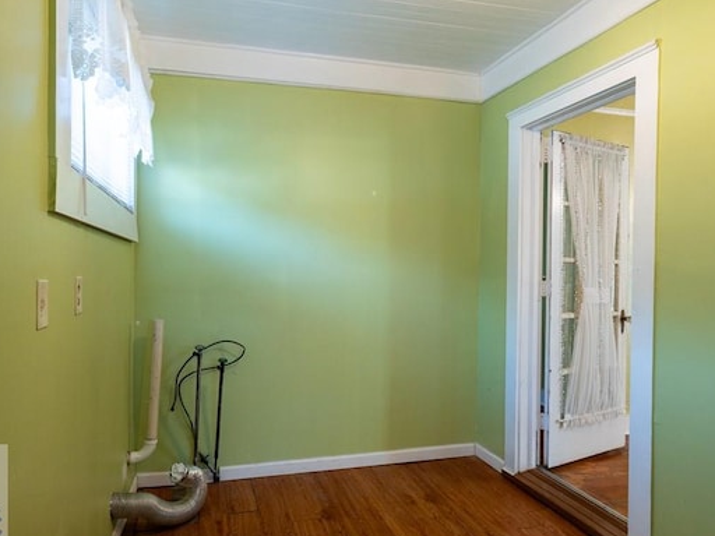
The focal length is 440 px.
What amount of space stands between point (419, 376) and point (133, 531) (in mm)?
1828

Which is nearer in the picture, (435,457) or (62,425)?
(62,425)

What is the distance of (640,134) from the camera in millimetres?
1948

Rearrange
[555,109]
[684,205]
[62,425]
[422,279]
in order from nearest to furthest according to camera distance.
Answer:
[62,425]
[684,205]
[555,109]
[422,279]

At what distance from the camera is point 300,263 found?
2683 millimetres

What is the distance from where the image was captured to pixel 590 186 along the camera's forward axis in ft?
9.77

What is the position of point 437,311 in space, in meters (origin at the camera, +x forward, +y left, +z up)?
(2.96, -0.53, -0.30)

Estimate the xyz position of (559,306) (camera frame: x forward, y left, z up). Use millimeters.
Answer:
(2822, -1252, -242)

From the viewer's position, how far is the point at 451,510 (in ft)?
7.70

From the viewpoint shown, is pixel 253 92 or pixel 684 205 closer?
pixel 684 205

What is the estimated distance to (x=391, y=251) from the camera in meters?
2.86

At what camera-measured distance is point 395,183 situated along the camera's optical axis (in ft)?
9.41

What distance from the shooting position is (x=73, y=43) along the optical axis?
1125mm

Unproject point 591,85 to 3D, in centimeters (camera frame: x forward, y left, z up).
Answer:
(220, -112, 88)

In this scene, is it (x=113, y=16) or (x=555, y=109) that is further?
(x=555, y=109)

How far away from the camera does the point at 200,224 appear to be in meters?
2.52

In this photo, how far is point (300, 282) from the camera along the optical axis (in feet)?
8.82

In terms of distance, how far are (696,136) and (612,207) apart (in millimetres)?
1439

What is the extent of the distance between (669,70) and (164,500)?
2989 millimetres

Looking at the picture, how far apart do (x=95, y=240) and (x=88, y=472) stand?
82 cm

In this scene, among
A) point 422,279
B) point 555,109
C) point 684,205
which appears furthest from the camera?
point 422,279

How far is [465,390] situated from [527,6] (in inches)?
89.6

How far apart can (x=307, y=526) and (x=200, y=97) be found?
2411 millimetres
